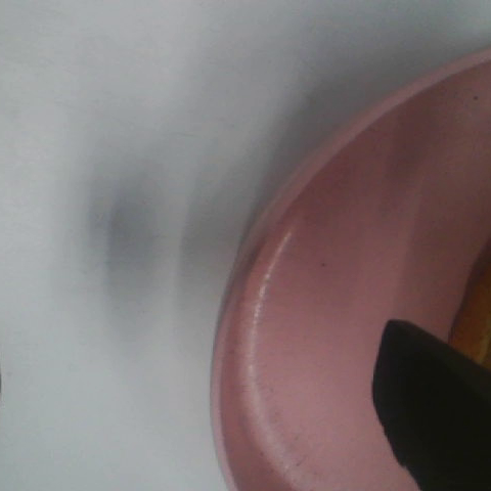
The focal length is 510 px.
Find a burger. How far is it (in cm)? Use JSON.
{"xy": [487, 316], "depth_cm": 18.0}
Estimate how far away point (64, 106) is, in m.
0.17
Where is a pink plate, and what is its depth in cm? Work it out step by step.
Position in the image: (338, 308)
Edge pixels: (257, 222), (461, 301)
Size in the image = sqrt((461 - 257)^2 + (301 - 222)^2) = 219 px
Physical size ≈ 8.0 cm
Depth = focal length * physical size / size in the image = 510 * 8.0 / 219 = 18.6 cm
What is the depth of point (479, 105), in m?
0.17
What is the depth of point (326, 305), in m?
0.18
